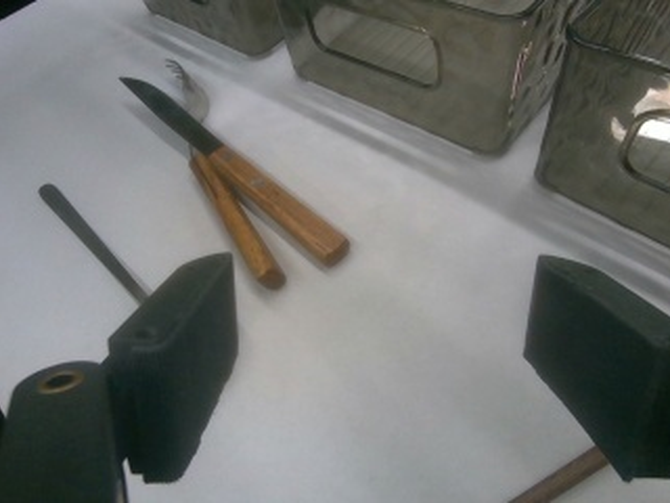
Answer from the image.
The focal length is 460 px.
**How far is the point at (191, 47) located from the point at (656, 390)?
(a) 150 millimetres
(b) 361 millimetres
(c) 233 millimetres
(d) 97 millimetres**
(b)

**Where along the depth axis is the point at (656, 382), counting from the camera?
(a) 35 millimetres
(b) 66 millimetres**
(b)

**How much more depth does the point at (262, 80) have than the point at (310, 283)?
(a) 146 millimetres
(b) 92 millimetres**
(b)

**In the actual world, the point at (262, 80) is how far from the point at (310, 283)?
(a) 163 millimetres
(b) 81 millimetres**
(a)

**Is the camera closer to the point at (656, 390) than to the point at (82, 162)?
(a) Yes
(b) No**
(a)

